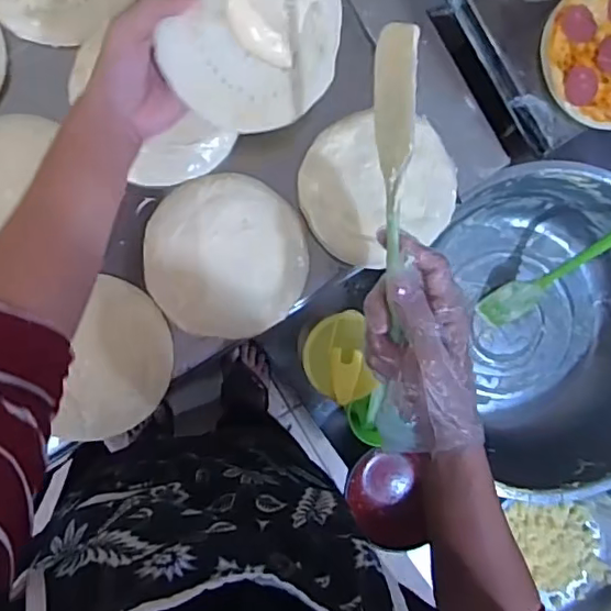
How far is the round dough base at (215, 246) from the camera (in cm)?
55.7
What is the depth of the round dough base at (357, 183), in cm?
56.6
